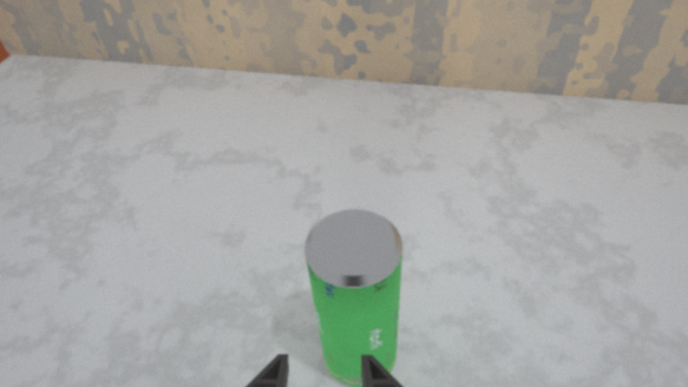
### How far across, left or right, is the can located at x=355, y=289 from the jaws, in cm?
right 1.5

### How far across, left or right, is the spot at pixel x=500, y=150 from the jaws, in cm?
right 18.1

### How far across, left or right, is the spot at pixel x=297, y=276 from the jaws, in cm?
left 2.4

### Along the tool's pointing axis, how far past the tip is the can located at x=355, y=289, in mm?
73

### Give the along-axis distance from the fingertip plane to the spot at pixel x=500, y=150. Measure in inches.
13.3

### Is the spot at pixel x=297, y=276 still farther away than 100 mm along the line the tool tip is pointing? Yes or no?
yes

